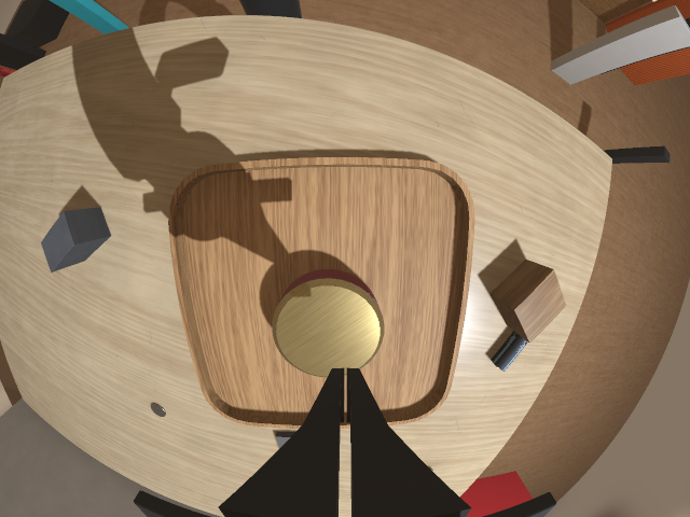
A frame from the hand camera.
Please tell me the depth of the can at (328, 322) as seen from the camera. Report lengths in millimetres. Around 191 millimetres
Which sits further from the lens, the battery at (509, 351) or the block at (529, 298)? The battery
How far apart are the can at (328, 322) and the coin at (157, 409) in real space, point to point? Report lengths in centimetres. Around 27.5 centimetres
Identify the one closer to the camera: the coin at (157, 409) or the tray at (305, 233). The tray
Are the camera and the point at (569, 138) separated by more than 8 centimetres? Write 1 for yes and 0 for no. 1
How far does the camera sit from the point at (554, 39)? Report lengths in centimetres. Around 86.7 centimetres
